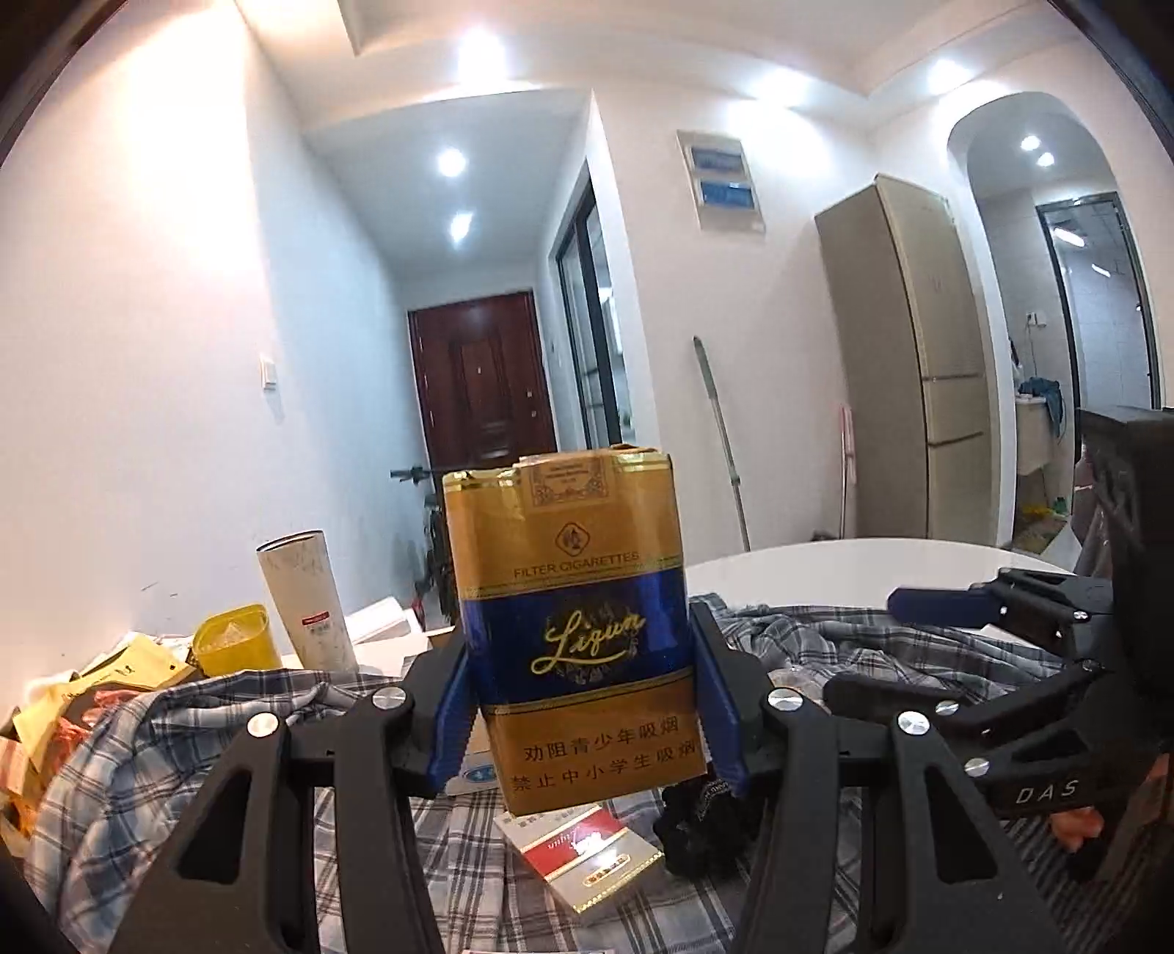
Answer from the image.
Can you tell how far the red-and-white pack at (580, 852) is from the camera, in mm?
182 millimetres
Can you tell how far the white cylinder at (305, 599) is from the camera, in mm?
393 millimetres
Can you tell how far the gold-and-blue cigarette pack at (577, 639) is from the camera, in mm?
93 millimetres
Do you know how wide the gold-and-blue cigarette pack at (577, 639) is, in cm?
5.0 centimetres
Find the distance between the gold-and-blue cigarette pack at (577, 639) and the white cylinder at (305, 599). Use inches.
16.7 inches
